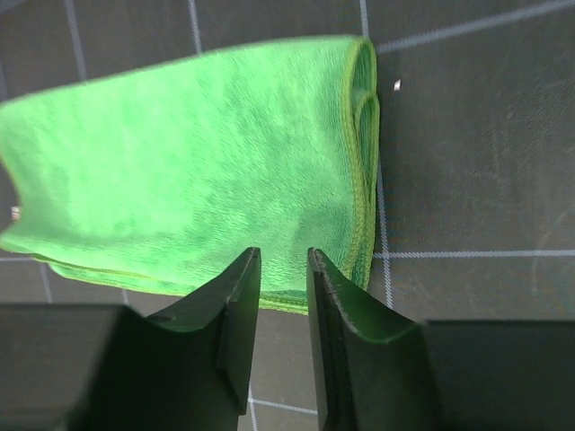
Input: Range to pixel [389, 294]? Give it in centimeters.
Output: 19.9
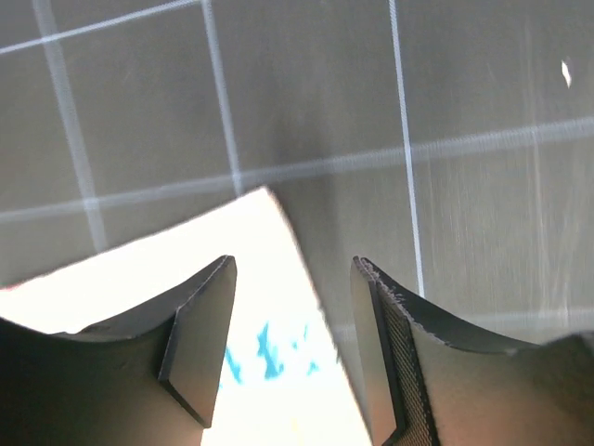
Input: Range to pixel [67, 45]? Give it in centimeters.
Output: 23.1
